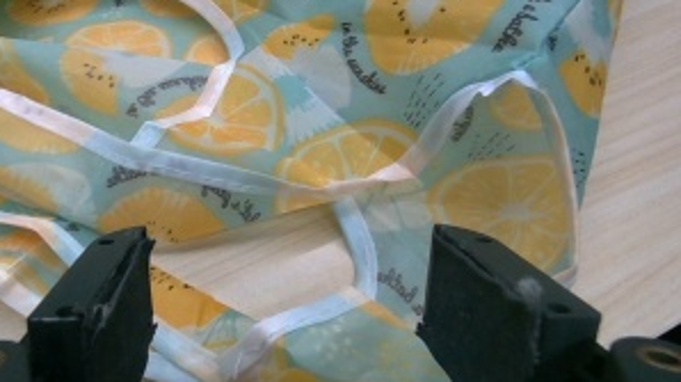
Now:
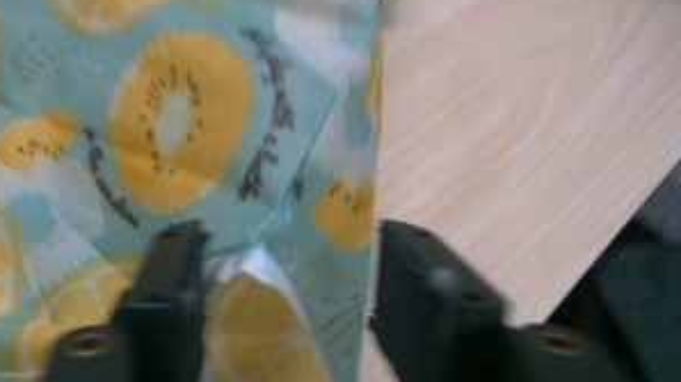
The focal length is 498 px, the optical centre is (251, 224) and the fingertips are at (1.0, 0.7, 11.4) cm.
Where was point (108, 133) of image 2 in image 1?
[363, 23]
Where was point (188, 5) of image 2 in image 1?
out of view
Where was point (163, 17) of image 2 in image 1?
out of view
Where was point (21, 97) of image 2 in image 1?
[290, 8]
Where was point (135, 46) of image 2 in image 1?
out of view
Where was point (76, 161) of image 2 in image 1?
[331, 49]
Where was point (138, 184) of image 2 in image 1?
[390, 56]
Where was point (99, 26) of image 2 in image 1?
out of view
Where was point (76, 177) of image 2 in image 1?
[329, 61]
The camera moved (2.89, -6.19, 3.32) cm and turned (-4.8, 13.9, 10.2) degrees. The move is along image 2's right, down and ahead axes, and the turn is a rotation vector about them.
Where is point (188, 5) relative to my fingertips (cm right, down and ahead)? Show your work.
Match in image 1: out of view, so can't triangulate
Depth ≈ 14.4 cm
Right of the camera = (x - centre x) × depth / focal length = (188 - 251) × 14.4 / 498 = -1.8 cm
Down from the camera = (y - centre y) × depth / focal length = (5 - 224) × 14.4 / 498 = -6.3 cm
From the fingertips = (right, down, depth) - fingertips = (-1.8, -6.3, 14.4) - (1.0, 0.7, 11.4) = (-2.8, -7.0, 3.0) cm
Between the fingers? no
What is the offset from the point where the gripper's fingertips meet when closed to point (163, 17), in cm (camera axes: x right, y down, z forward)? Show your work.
Match in image 1: out of view, so can't triangulate
Depth ≈ 14.5 cm
Right of the camera = (x - centre x) × depth / focal length = (163 - 251) × 14.5 / 498 = -2.6 cm
Down from the camera = (y - centre y) × depth / focal length = (17 - 224) × 14.5 / 498 = -6.0 cm
From the fingertips = (right, down, depth) - fingertips = (-2.6, -6.0, 14.5) - (1.0, 0.7, 11.4) = (-3.6, -6.7, 3.1) cm
Between the fingers? no
